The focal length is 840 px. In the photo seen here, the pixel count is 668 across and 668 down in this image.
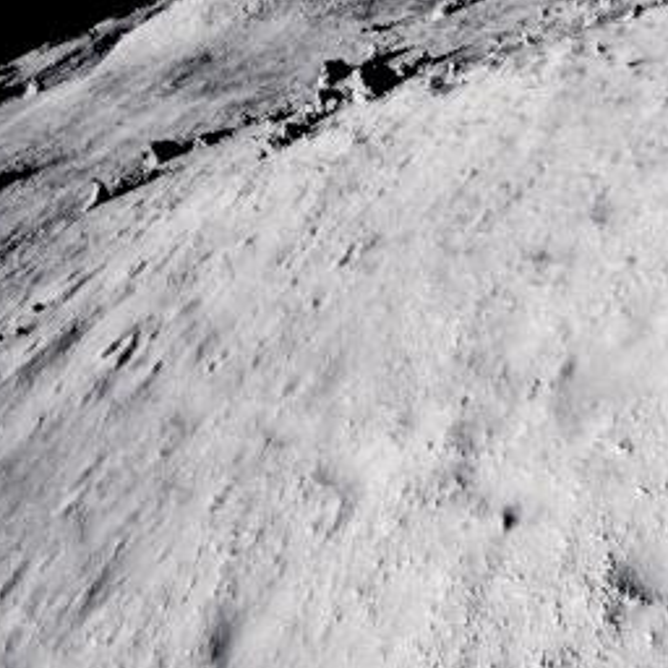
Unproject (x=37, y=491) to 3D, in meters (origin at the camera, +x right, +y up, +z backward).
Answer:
(-4.80, -2.53, -13.31)

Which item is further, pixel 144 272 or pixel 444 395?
pixel 144 272

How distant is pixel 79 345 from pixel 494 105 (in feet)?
36.3

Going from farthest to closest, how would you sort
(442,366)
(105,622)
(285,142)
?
1. (285,142)
2. (442,366)
3. (105,622)

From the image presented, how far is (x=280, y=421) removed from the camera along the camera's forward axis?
37.0 feet

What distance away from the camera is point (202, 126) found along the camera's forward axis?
52951mm

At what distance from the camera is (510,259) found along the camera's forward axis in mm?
11521

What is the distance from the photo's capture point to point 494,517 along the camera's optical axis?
24.7 ft

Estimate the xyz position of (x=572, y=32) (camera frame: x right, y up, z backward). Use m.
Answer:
(5.95, 7.61, -21.11)

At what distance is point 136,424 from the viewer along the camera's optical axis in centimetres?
1372

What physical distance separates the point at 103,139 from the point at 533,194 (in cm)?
6320

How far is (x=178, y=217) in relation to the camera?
27846 mm

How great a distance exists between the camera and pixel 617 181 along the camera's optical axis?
11.7m

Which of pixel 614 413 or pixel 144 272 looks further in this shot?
pixel 144 272

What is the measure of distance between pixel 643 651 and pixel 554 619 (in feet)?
2.39

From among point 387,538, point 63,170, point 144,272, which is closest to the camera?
point 387,538

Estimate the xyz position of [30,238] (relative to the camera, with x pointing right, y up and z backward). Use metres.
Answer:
(-15.61, 4.91, -41.83)

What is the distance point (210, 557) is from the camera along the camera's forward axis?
9.40m

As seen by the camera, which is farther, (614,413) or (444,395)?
(444,395)

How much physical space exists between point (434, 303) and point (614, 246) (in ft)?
8.44

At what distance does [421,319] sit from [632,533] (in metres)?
5.40

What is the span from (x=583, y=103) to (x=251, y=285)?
7.15 metres

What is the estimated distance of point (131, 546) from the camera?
1045cm
